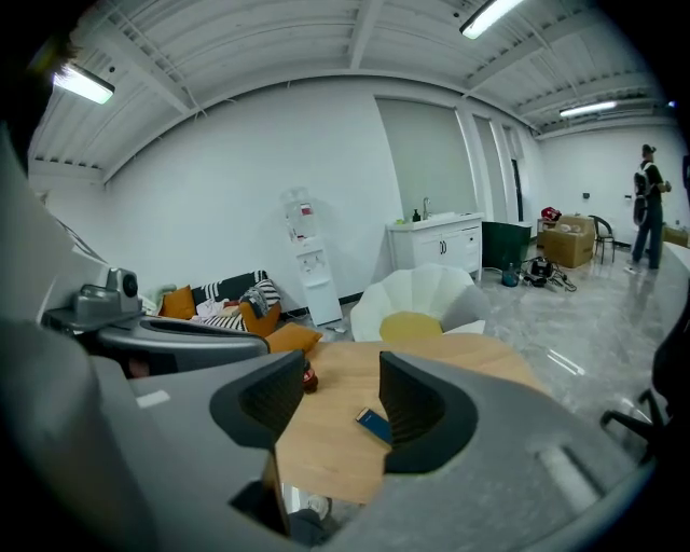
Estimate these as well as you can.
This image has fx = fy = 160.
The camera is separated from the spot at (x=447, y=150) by 1.71 m.
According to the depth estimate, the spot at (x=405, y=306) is 1.14 m from the camera.
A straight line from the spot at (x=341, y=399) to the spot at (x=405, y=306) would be 0.89 m long.
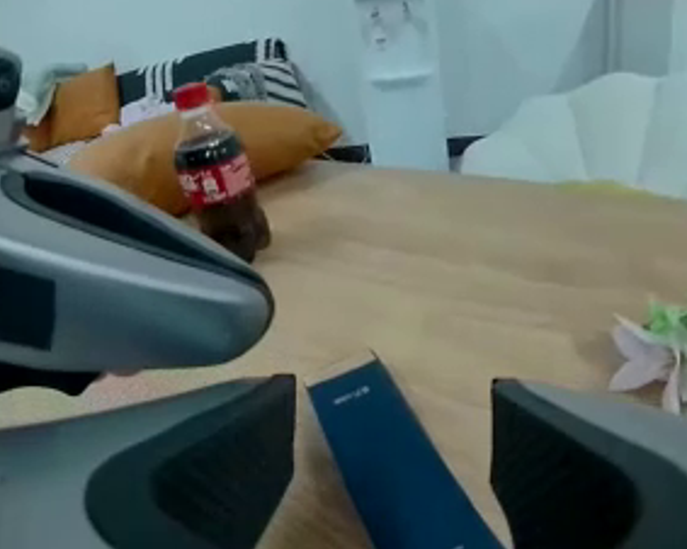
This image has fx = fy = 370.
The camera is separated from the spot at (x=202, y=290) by 0.10 m.
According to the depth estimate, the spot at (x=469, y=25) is 1.18 m from the camera.
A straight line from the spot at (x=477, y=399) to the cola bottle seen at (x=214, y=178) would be 0.24 m long.
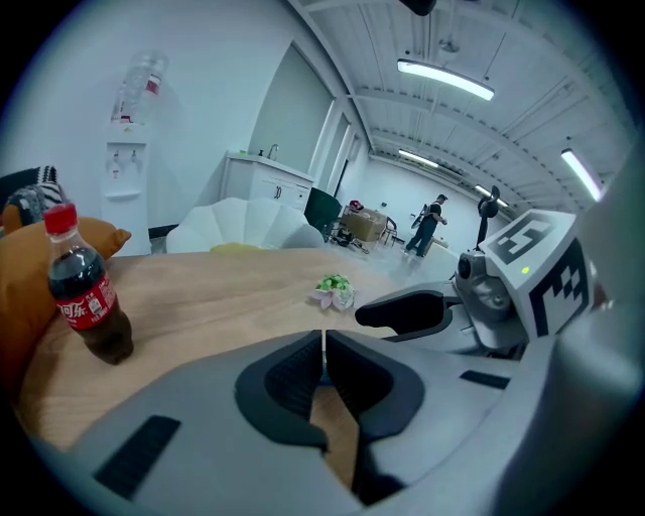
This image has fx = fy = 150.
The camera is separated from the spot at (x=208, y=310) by 0.18 m.
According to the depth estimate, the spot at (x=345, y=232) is 2.56 m from the camera.
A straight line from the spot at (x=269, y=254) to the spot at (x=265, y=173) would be 1.10 m long.
